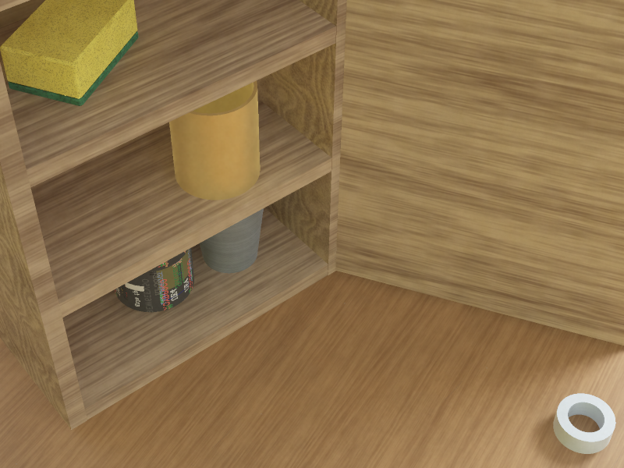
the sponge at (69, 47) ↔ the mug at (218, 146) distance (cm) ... 15.9
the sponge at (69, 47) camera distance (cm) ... 75.8
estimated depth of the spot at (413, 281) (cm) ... 103.5
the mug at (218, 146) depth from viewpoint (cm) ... 86.6
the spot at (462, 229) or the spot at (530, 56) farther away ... spot at (462, 229)
